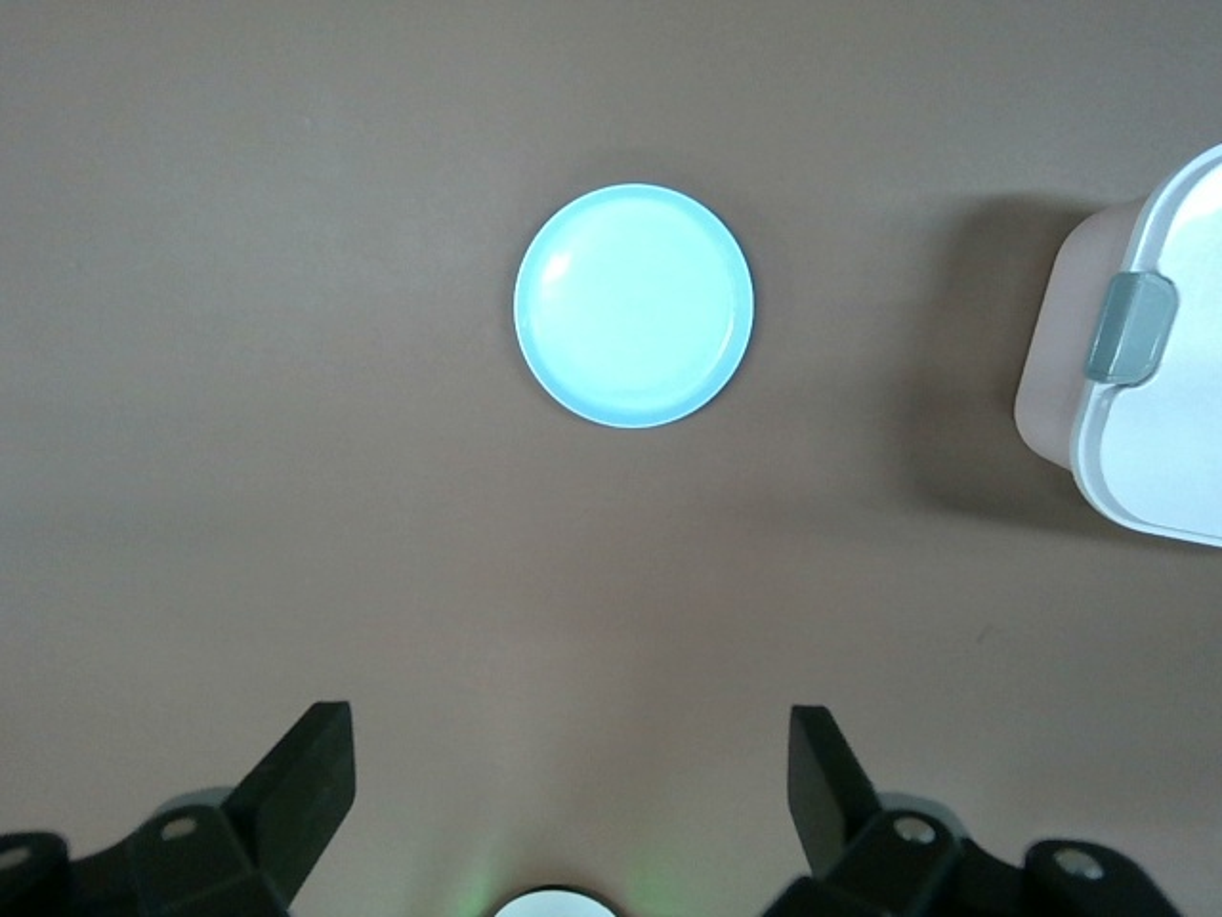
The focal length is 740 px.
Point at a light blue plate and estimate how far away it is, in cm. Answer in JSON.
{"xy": [634, 304], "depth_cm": 58.6}
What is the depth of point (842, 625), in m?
0.65
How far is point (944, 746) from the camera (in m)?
0.67
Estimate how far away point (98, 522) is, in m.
0.65
